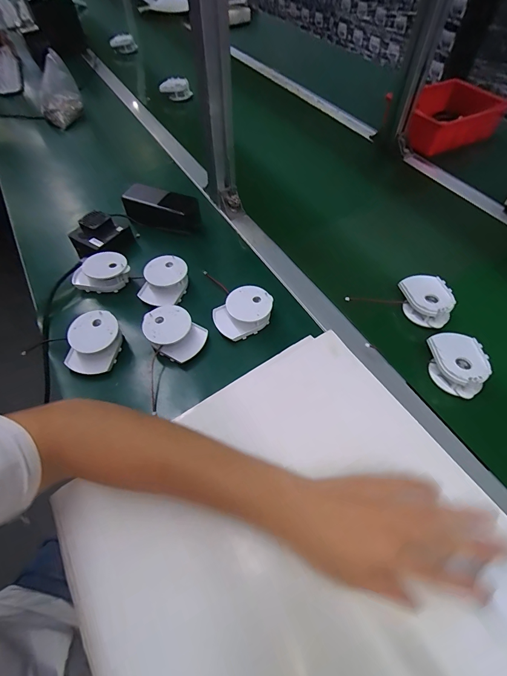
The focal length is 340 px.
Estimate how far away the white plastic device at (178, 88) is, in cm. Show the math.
Edges: (159, 91), (192, 91)
True size ~ 9.0 cm
Size in the image = 192 - 159 = 33 px
Depth = focal length * true size / size in the image = 340 * 9.0 / 33 = 92.7 cm
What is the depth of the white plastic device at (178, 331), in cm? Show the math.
Edges: (150, 311), (197, 355)
True size ~ 8.8 cm
Size in the image = sqrt((197 - 150)**2 + (355 - 311)**2) = 64 px
Depth = focal length * true size / size in the image = 340 * 8.8 / 64 = 46.8 cm
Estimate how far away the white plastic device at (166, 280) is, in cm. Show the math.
Edges: (162, 255), (162, 305)
True size ~ 7.7 cm
Size in the image = 305 - 255 = 50 px
Depth = focal length * true size / size in the image = 340 * 7.7 / 50 = 52.4 cm
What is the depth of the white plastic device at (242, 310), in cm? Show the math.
Edges: (266, 291), (223, 336)
True size ~ 8.9 cm
Size in the image = sqrt((266 - 223)**2 + (336 - 291)**2) = 62 px
Depth = focal length * true size / size in the image = 340 * 8.9 / 62 = 48.8 cm
